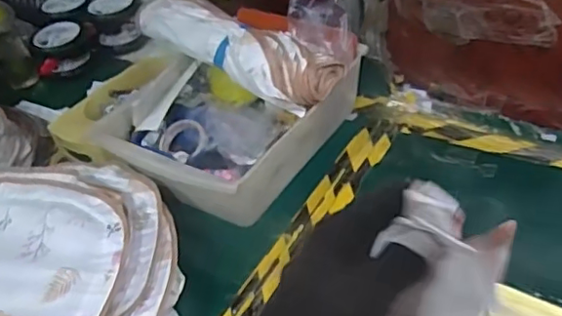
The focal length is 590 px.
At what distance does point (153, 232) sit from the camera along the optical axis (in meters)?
0.901

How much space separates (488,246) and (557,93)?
2.771 ft

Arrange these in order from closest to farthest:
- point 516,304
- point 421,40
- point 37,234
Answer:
point 516,304 < point 37,234 < point 421,40

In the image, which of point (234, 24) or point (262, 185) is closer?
point (262, 185)

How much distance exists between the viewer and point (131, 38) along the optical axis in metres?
1.502

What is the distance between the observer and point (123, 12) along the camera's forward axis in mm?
1466

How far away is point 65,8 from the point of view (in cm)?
148.3

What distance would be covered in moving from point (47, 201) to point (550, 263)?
2.519 ft

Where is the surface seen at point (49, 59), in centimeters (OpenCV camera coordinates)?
(-54.7, -23.3, 141.3)

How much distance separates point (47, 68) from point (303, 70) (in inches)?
28.61

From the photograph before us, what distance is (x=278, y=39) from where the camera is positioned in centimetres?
101.6

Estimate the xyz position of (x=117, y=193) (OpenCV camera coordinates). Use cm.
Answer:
(-26.1, 5.7, 94.9)

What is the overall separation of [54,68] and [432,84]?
0.868m

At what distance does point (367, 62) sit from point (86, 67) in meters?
0.726

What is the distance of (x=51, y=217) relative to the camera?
0.898m

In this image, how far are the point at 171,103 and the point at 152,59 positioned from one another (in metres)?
0.301

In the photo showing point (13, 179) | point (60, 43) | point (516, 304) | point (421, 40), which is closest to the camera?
point (516, 304)

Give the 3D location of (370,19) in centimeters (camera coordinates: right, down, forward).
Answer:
(16.4, -25.3, 109.9)

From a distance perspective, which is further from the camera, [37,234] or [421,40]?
[421,40]

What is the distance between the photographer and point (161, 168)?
990 mm

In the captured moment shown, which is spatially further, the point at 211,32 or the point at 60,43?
the point at 60,43

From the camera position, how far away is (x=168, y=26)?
3.582 feet

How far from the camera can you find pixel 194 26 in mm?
1081
